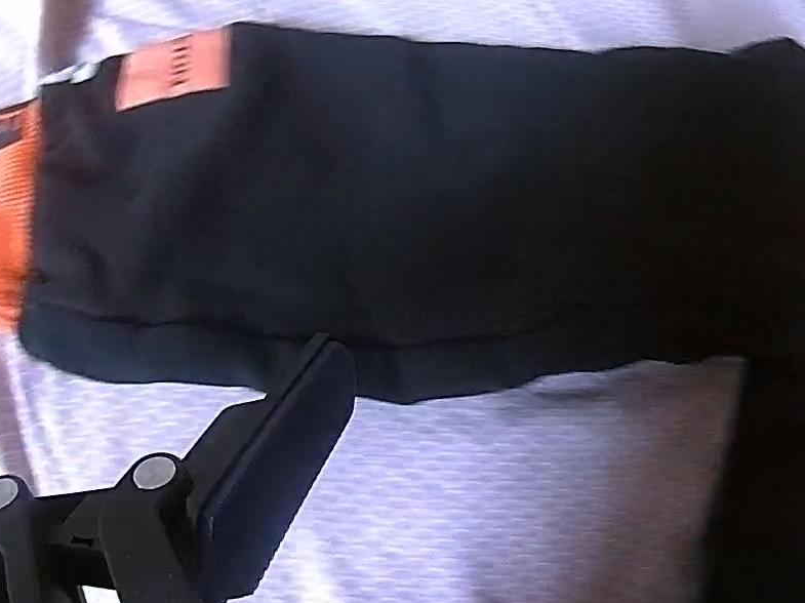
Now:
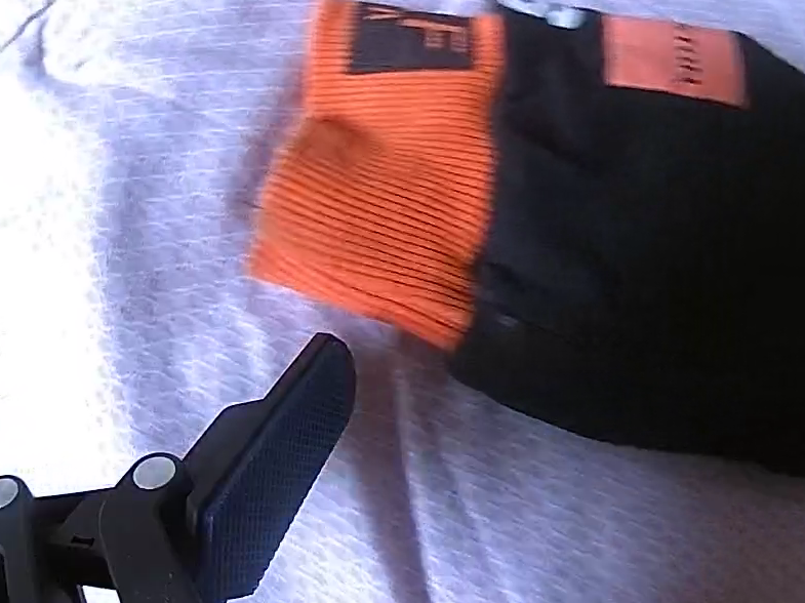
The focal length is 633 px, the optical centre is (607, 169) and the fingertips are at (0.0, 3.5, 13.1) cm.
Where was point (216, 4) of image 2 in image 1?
out of view
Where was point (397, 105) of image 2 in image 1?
out of view
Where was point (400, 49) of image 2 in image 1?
out of view
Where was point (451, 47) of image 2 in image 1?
[14, 127]
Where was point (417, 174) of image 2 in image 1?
out of view
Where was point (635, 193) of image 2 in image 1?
[132, 188]
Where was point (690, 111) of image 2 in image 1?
[180, 106]
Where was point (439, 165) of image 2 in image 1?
[5, 213]
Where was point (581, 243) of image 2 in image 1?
[83, 240]
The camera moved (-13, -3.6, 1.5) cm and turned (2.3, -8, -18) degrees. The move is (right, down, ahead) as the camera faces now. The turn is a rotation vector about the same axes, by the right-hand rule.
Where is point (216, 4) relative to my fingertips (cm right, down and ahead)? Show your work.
In image 1: out of view, so can't triangulate
Estimated depth ≈ 14.0 cm
Right of the camera ≈ -10.3 cm
Down from the camera ≈ -4.3 cm
Offset = (right, down, depth) - fingertips = (-10.3, -4.3, 14.0) - (0.0, 3.5, 13.1) = (-10.3, -7.8, 0.9) cm
Would closing now pinch that exact spot? no
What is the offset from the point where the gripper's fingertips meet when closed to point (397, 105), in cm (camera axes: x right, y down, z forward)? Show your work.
In image 1: out of view, so can't triangulate
Estimated depth ≈ 14.6 cm
Right of the camera ≈ -5.1 cm
Down from the camera ≈ -1.5 cm
Offset = (right, down, depth) - fingertips = (-5.1, -1.5, 14.6) - (0.0, 3.5, 13.1) = (-5.1, -5.0, 1.5) cm
Would closing now pinch that exact spot? no
